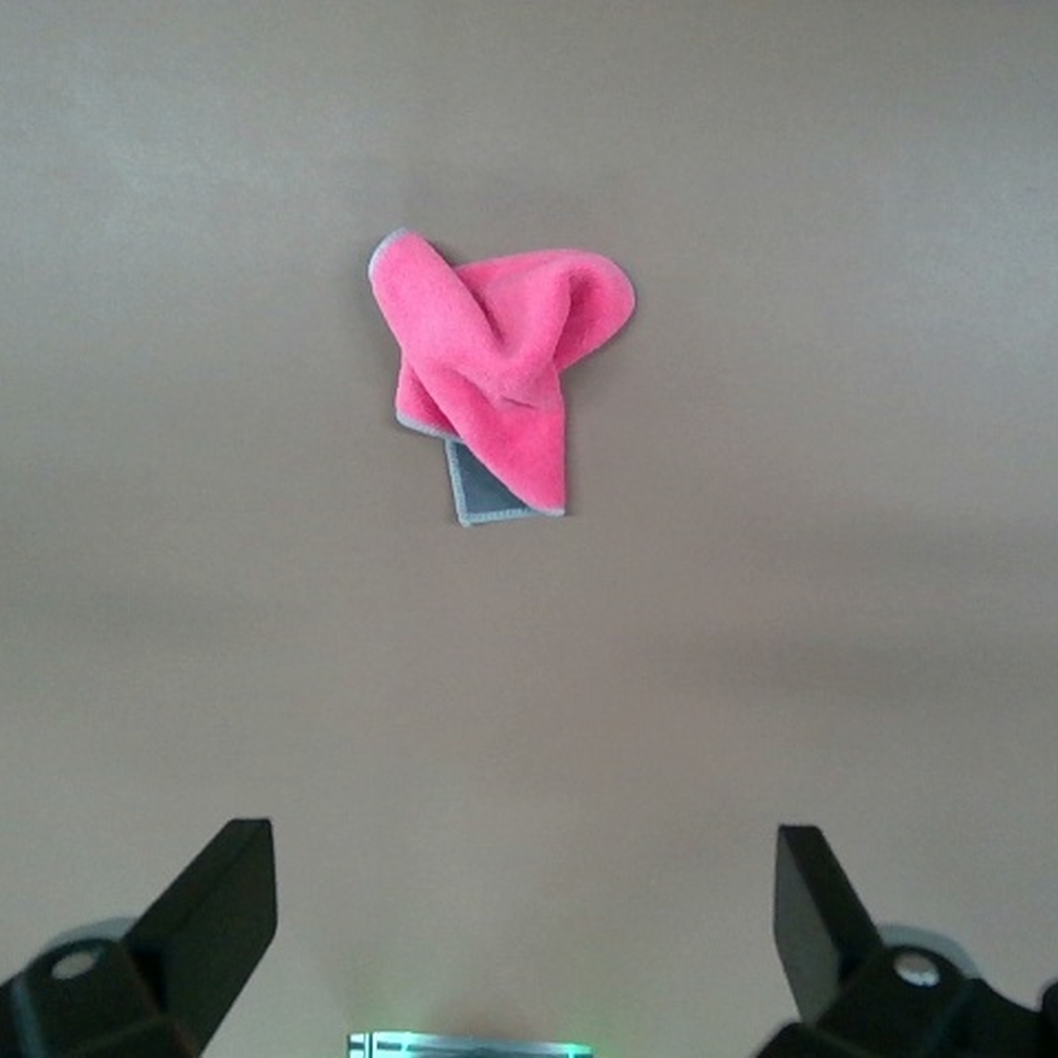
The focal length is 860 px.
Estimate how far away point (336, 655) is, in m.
0.594
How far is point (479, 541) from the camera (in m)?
0.577
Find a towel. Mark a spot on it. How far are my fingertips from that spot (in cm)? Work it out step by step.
Where the fingertips would meet: at (533, 843), depth ≈ 16.4 cm
Towel: at (488, 331), depth ≈ 49.0 cm
Ahead = object depth − fingertip depth = 49.0 − 16.4 = 32.6 cm
Right of the fingertips ≈ -4.7 cm
Down from the fingertips ≈ -17.5 cm
Total distance = √(ahead² + right² + down²) = √(32.6² + (-4.7)² + (-17.5)²) = 37.3 cm
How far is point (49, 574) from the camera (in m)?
0.574
